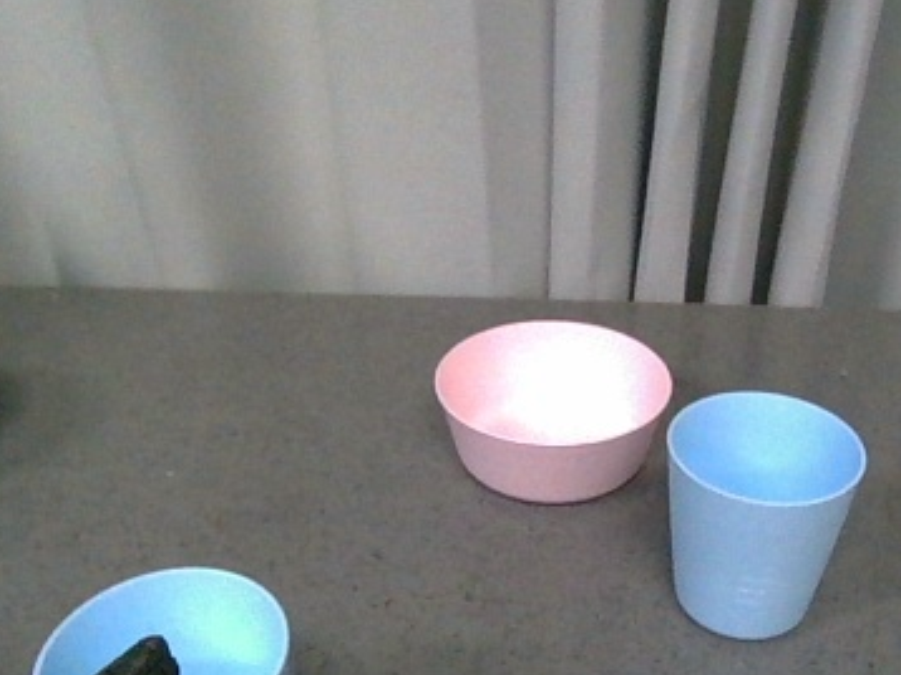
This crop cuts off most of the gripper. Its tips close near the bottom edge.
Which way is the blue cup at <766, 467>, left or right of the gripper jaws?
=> right
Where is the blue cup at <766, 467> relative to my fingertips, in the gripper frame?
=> 10.4cm right; 16.0cm down; 29.5cm forward.
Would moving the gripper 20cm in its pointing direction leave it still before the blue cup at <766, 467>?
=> Yes.
